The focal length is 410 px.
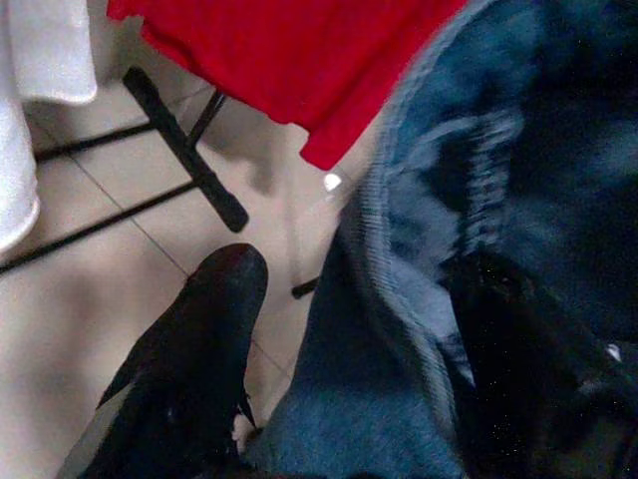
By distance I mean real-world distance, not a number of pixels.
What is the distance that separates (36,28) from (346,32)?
311mm

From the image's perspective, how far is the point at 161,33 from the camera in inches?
22.14

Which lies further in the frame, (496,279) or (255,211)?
(255,211)

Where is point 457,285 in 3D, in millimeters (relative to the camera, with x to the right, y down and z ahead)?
(30, 11, 92)

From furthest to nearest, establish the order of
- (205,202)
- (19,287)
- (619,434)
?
(205,202) → (19,287) → (619,434)

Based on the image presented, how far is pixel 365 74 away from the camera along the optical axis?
505 millimetres

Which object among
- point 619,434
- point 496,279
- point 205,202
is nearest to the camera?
point 619,434

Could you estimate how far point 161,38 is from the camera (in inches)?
22.45

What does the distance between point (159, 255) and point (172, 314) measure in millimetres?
688

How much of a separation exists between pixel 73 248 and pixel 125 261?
77 mm

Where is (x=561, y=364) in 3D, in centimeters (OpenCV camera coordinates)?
(3.7, 1.9, 6.2)

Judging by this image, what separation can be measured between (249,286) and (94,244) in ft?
2.19

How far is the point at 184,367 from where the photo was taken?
0.06 m

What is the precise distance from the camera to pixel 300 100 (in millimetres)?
569

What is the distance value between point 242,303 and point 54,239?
67.3 centimetres

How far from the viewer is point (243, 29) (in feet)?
1.67

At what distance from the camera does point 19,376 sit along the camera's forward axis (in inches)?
21.62

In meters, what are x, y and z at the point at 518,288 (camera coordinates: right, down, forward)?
(0.036, 0.009, 0.074)

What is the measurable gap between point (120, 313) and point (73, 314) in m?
0.06

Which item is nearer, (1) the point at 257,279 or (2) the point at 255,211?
(1) the point at 257,279

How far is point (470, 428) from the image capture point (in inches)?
2.87

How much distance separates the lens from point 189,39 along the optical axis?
1.786 ft

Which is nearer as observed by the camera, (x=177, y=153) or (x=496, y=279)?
(x=496, y=279)
